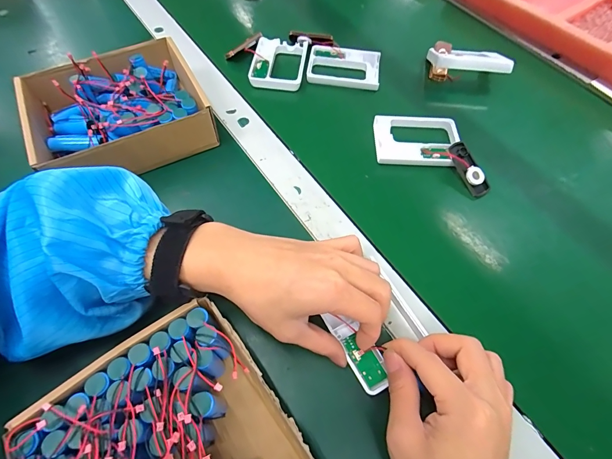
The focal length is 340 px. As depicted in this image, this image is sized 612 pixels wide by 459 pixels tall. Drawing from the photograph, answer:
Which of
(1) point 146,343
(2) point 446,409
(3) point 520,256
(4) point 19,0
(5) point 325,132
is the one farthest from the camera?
(4) point 19,0

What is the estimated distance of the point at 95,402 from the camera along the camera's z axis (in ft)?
0.690

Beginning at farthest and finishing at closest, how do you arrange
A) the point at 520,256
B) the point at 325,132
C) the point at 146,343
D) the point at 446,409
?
the point at 325,132 > the point at 520,256 > the point at 146,343 > the point at 446,409

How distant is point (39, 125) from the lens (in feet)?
1.257

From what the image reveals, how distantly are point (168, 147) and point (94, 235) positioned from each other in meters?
0.164

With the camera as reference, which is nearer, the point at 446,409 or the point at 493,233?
the point at 446,409

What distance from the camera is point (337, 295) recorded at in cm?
22.1

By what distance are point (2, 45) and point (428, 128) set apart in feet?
1.978

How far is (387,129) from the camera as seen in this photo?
40.3 cm

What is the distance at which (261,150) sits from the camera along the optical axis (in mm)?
384

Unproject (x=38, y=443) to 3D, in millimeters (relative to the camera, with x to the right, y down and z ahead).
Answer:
(-156, 124, 199)

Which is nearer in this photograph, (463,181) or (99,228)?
(99,228)

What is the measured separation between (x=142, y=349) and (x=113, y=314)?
0.047 m

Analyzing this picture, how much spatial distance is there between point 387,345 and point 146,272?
0.182 m

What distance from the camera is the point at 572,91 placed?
1.530 ft

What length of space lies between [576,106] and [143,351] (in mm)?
574

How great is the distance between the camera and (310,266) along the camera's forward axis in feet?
0.756

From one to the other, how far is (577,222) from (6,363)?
54.2cm

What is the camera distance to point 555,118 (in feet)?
1.470

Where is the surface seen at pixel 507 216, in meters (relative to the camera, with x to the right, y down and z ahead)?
(0.215, -0.014, 0.366)

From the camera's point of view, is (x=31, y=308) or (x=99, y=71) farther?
(x=99, y=71)

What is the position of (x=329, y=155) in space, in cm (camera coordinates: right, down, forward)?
(2.8, -8.7, 40.1)

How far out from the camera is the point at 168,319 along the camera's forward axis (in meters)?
0.236
